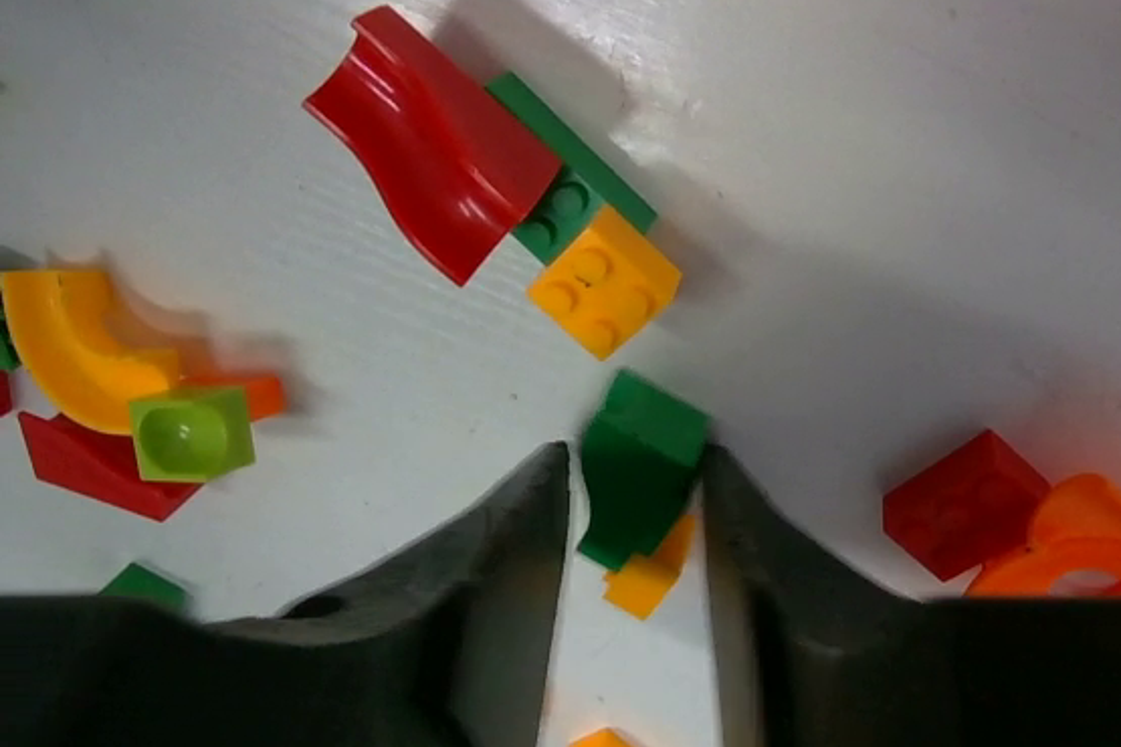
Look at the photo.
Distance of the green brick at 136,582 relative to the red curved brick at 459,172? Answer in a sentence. Measured in 3D, the distance from the red curved brick at 459,172 to the green brick at 136,582 is 17.6 cm.
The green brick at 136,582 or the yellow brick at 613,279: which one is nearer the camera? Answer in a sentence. Between the green brick at 136,582 and the yellow brick at 613,279, the one that comes first in depth is the yellow brick.
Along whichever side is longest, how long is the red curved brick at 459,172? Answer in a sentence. The longest side of the red curved brick at 459,172 is approximately 3.3 cm.
